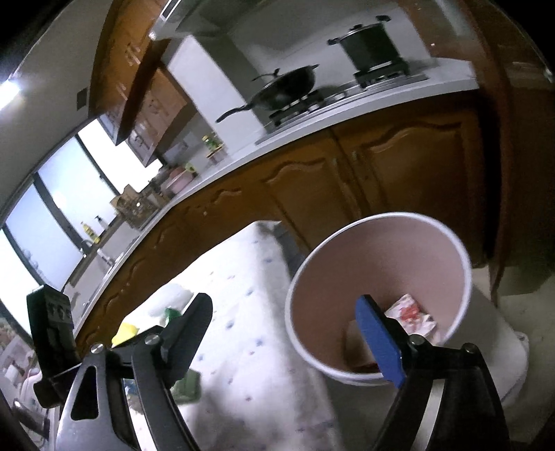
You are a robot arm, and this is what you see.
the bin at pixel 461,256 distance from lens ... 15 centimeters
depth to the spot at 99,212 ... 151 centimeters
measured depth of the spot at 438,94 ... 32 centimeters
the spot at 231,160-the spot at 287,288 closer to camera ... the spot at 287,288
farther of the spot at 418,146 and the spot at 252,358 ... the spot at 418,146
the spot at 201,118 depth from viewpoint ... 142 centimeters
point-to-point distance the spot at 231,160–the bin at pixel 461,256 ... 98 centimeters
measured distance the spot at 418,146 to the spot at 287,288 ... 53 centimeters
